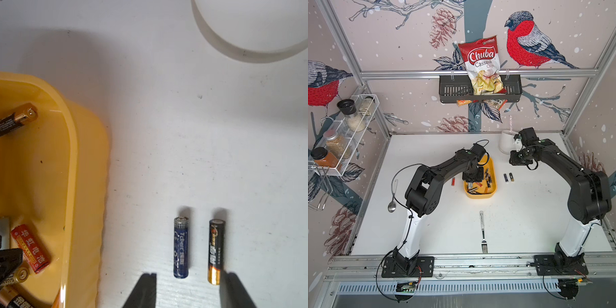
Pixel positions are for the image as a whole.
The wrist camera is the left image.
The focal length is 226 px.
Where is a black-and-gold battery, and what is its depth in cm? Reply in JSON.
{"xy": [215, 251], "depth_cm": 18.9}
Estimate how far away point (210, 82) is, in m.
0.20
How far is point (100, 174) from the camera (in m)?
0.20
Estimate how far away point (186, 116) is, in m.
0.20
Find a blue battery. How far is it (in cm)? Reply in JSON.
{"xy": [181, 248], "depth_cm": 19.5}
